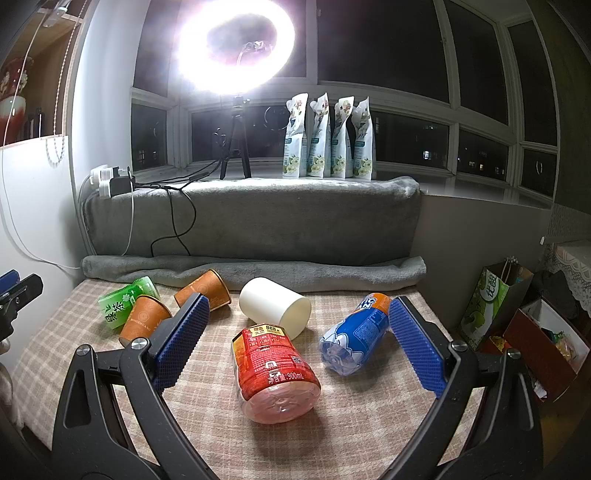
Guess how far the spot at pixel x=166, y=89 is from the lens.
0.890 m
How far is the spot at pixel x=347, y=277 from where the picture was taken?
0.417 m
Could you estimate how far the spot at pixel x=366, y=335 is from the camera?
0.254 m
